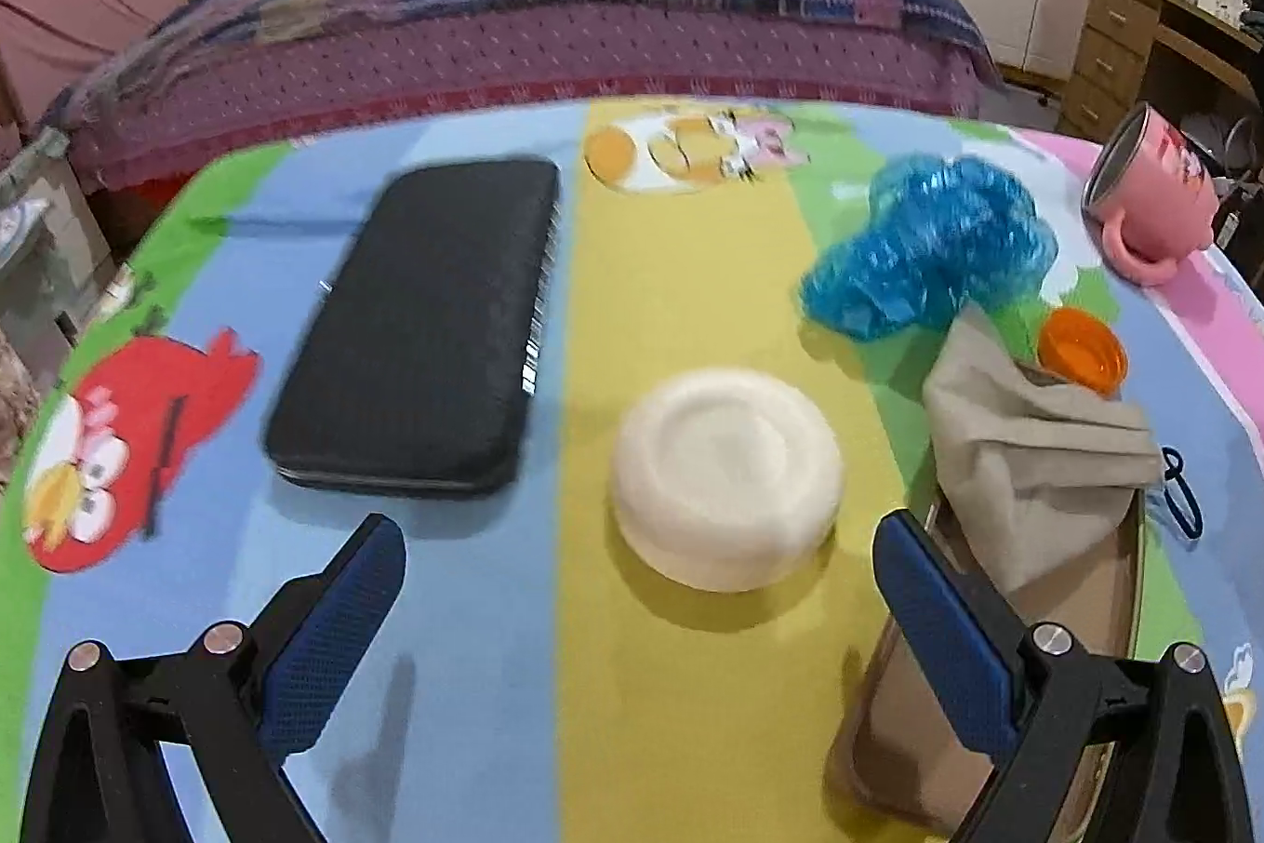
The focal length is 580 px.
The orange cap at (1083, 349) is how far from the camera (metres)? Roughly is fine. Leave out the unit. 0.17
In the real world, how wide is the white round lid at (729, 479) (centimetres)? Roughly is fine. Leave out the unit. 6
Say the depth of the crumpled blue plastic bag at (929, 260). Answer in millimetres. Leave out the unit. 164
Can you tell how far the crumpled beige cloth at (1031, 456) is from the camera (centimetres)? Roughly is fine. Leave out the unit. 12
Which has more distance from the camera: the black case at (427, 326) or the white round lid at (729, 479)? black case
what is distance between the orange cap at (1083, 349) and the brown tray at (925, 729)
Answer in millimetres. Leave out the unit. 155
